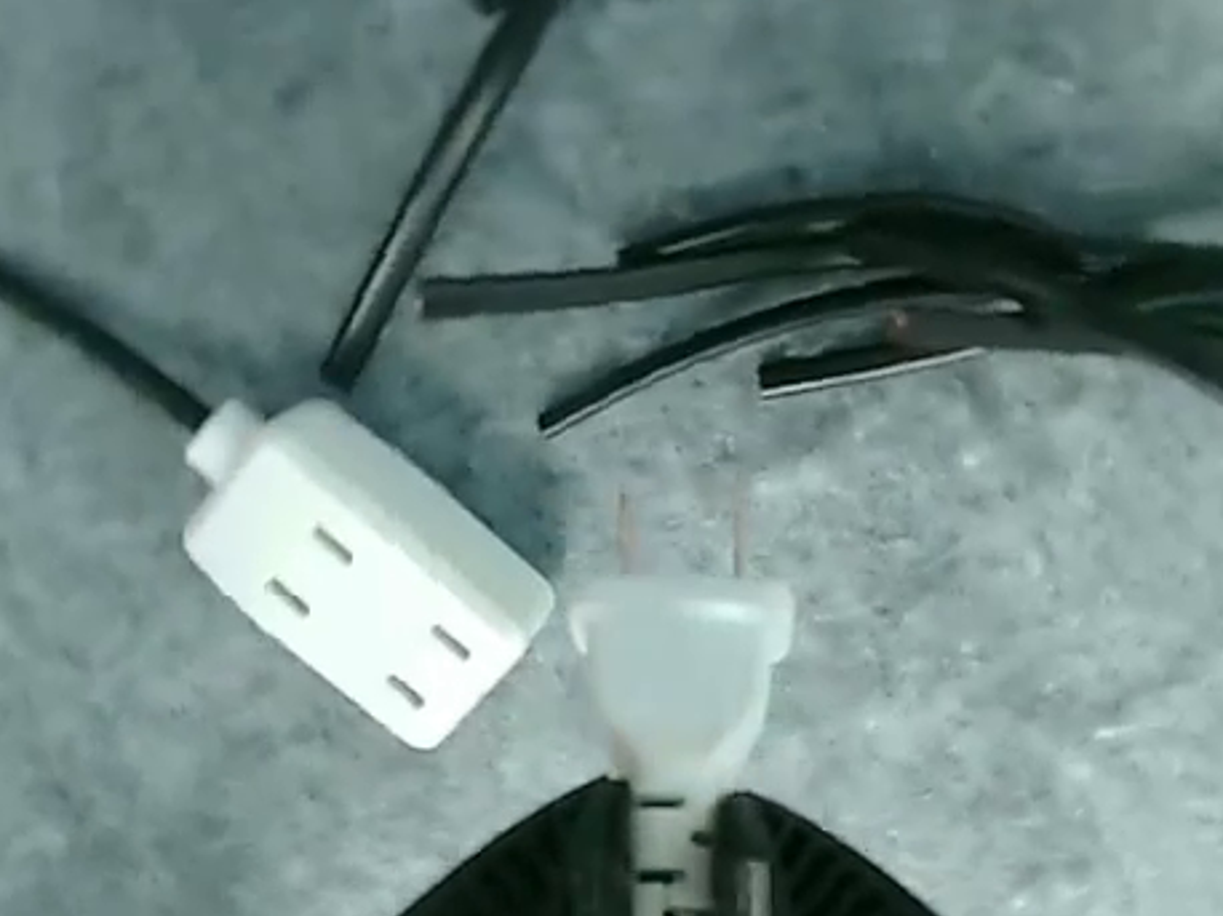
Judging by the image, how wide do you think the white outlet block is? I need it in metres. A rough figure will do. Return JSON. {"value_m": 0.03}
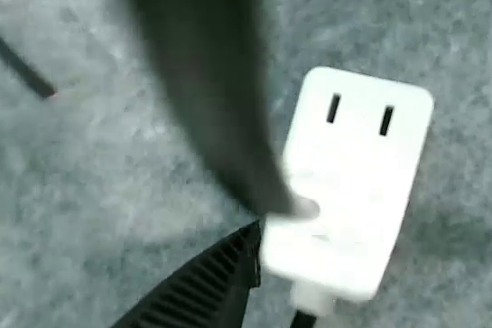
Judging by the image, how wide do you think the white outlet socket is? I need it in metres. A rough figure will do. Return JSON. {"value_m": 0.03}
